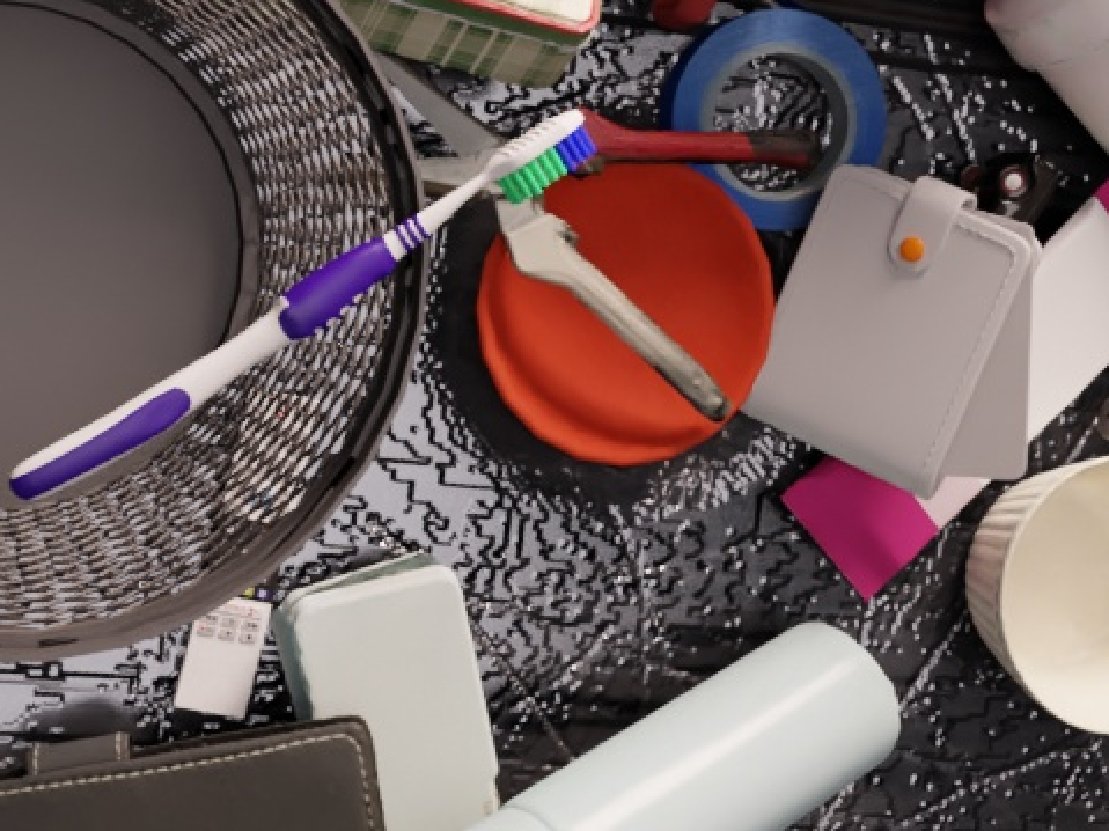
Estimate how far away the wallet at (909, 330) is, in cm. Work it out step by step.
Endpoints: (970, 193), (860, 470)
Physical size: about 11.8 cm
Size in pixels = sqrt((970 - 860)^2 + (470 - 193)^2) = 298 px
Focal length: about 2120 px
Depth = focal length * physical size / size in pixels = 2120 * 11.8 / 298 = 83.9 cm
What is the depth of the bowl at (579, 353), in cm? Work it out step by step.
Endpoints: (624, 163), (624, 466)
Physical size: about 12.0 cm
Size in pixels = 466 - 163 = 303 px
Depth = focal length * physical size / size in pixels = 2120 * 12.0 / 303 = 84.0 cm
